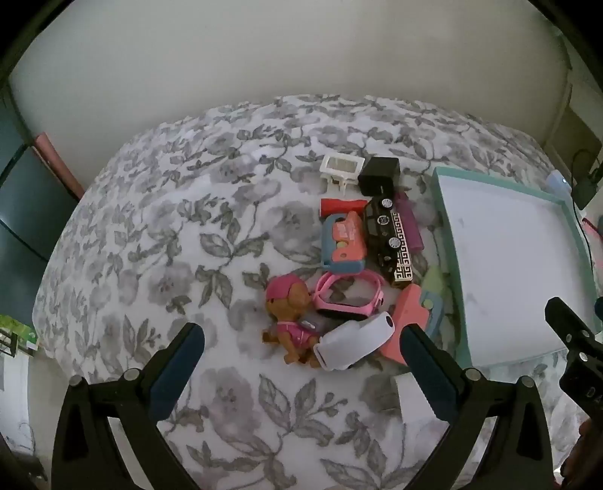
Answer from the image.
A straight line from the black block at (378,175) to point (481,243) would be 5.8 in long.
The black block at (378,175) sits 9.4 in from the camera.
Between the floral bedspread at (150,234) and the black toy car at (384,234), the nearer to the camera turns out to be the black toy car.
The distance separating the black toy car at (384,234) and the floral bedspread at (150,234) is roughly 12.6 in.
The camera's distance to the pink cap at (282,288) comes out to 7.5 in.
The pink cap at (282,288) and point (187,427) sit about 7.0 in from each other.
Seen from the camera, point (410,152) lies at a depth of 11.6 in.
